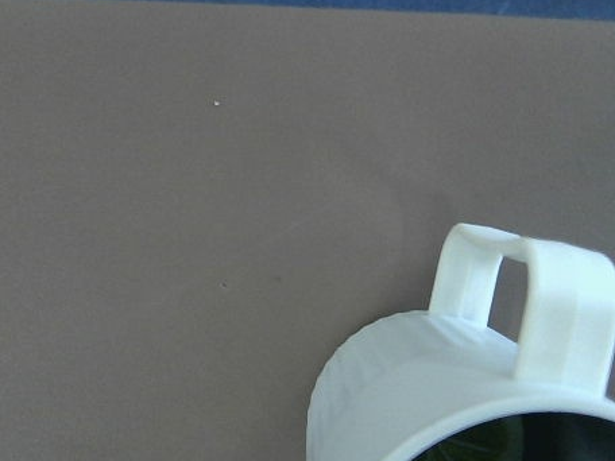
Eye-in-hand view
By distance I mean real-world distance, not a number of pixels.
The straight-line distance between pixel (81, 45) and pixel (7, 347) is 4.0 inches.
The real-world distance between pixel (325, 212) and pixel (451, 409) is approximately 3.3 inches.
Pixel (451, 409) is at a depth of 5.3 inches.
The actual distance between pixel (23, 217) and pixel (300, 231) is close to 3.5 inches.
